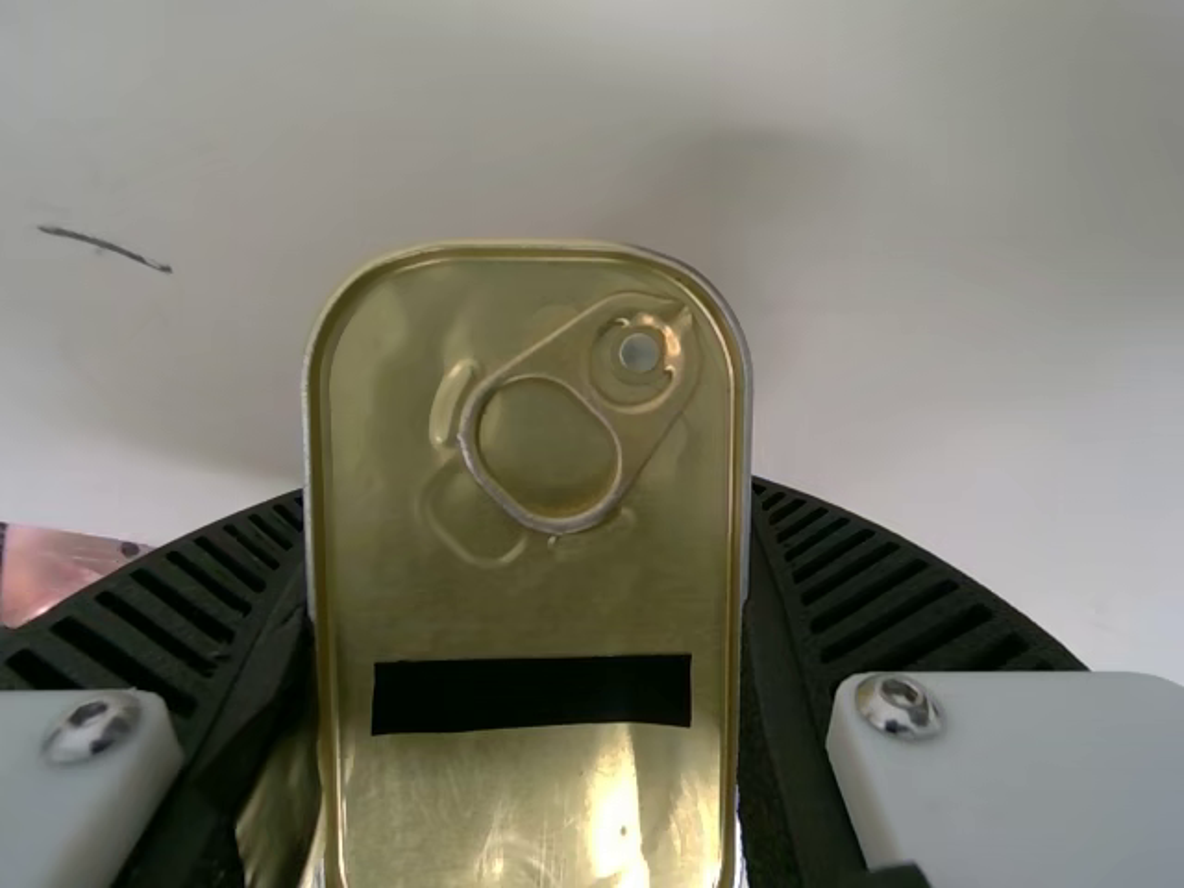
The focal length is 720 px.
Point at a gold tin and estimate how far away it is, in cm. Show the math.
Location: (528, 407)
Edges: (311, 565), (744, 565)
Size in pixels = 744 - 311 = 433 px
Real size ≈ 5.5 cm
Depth = focal length * real size / size in pixels = 720 * 5.5 / 433 = 9.1 cm
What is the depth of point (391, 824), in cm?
9.2
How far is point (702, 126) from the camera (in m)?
0.139
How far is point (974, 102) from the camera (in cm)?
14.4
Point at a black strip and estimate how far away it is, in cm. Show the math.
Location: (420, 694)
Edges: (375, 698), (691, 689)
Size in pixels = sqrt((691 - 375)^2 + (698 - 689)^2) = 316 px
Real size ≈ 4.0 cm
Depth = focal length * real size / size in pixels = 720 * 4.0 / 316 = 9.1 cm
